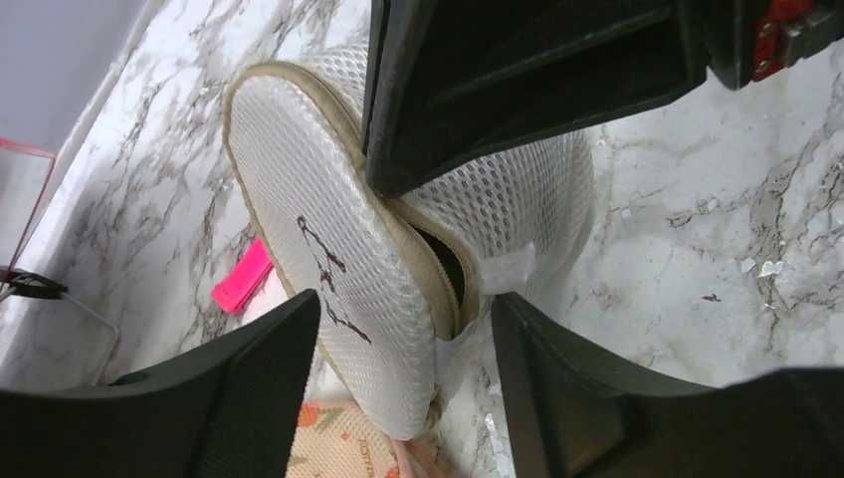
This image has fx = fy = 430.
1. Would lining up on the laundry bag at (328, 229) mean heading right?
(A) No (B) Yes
A
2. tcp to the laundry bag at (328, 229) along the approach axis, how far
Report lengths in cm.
1.5 centimeters
